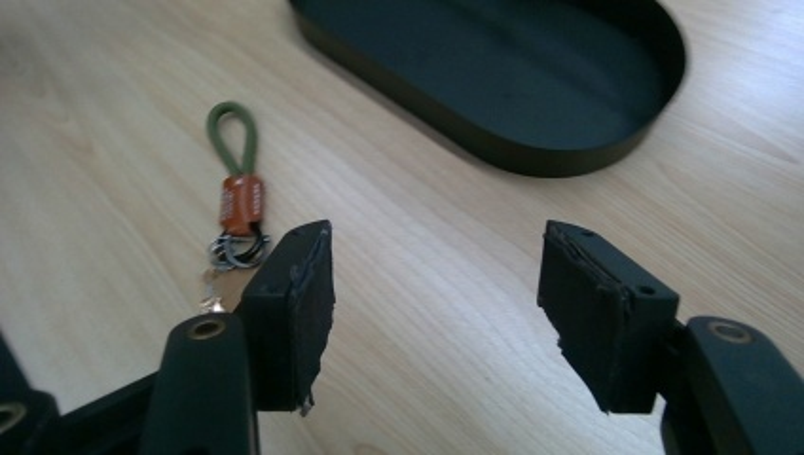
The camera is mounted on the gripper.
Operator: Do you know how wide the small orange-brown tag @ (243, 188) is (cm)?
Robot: Close to 2.4cm.
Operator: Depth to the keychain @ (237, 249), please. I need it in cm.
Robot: It's 23.5cm away.
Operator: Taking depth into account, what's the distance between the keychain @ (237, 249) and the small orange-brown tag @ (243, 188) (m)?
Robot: approx 0.038m
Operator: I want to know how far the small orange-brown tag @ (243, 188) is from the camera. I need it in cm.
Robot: I'd estimate 24.8cm.
